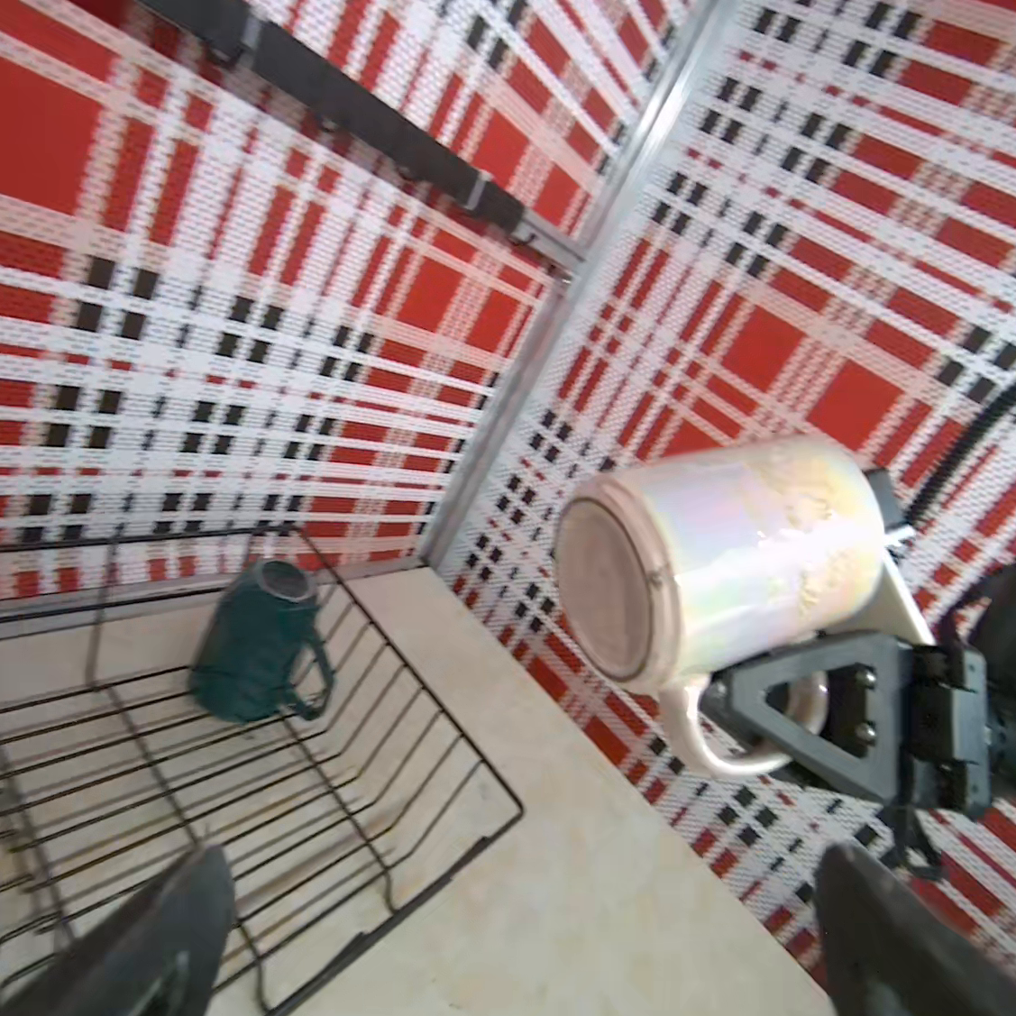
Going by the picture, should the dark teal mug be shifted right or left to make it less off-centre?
right
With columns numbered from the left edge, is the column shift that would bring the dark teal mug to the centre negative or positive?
positive
